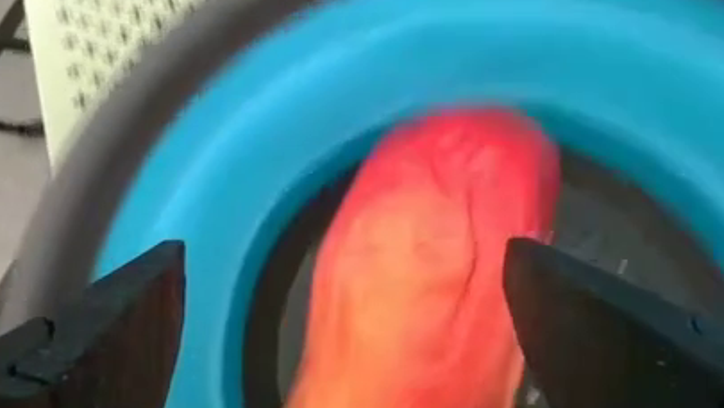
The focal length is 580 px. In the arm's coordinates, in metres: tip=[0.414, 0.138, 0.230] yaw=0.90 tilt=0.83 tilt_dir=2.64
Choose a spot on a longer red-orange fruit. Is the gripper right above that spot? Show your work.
Longer red-orange fruit: at (426, 296)
Where the gripper would land: (354, 292)
Offset right in the picture ≈ 0.016 m
Offset up in the picture ≈ -0.003 m
Picture right, in the arm's axes = (cos(yaw), sin(yaw)) = (cos(0.90), sin(0.90)) = (0.622, 0.783)
Picture up, in the arm's axes = (-sin(yaw), cos(yaw)) = (-0.783, 0.622)
Move = offset right × picture right + offset up × picture up = 0.016 × (0.622, 0.783) + (-0.003) × (-0.783, 0.622) = (0.012, 0.011) m
New position = tip + move = (0.414, 0.138) + (0.012, 0.011) = (0.426, 0.149) m
Length of the move = √(0.012² + 0.011²) = 0.016 m
Lined up (within 0.02 m)? 0.016 < 0.02, so yes
